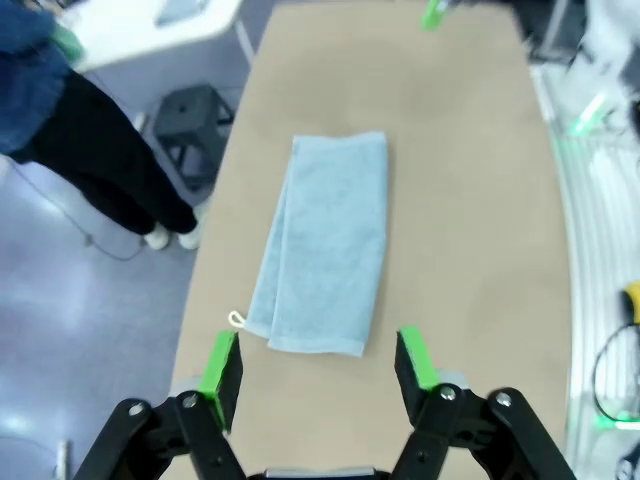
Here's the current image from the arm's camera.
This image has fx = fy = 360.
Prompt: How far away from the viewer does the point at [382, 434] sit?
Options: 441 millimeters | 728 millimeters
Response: 441 millimeters

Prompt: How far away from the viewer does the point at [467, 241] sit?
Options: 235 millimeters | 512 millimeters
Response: 512 millimeters

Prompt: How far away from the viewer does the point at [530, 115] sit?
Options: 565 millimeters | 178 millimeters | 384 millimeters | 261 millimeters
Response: 565 millimeters

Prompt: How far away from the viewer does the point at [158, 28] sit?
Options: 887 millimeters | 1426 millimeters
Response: 887 millimeters

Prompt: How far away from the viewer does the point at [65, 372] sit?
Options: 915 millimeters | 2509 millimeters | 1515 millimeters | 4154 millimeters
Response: 1515 millimeters

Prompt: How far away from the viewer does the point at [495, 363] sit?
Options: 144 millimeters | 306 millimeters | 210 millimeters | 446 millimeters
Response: 446 millimeters

